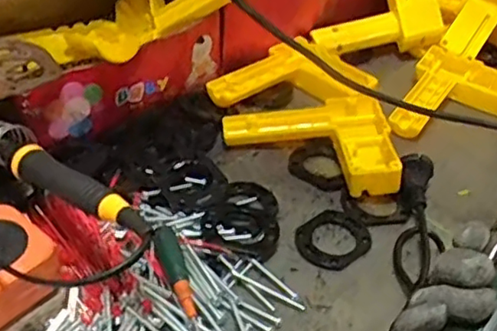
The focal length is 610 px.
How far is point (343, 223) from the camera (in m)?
0.467
